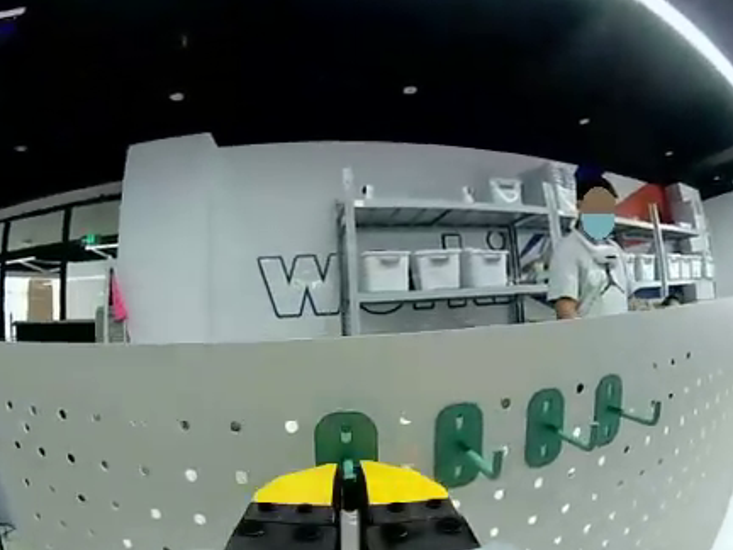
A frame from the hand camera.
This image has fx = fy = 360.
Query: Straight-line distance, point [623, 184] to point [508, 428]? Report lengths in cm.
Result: 440.3
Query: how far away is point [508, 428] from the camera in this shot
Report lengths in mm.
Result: 159
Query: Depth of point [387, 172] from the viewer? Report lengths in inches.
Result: 113.9
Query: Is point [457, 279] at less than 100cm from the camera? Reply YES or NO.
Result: NO
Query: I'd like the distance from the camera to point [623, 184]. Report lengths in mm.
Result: 3267
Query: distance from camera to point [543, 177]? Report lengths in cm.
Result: 252.7
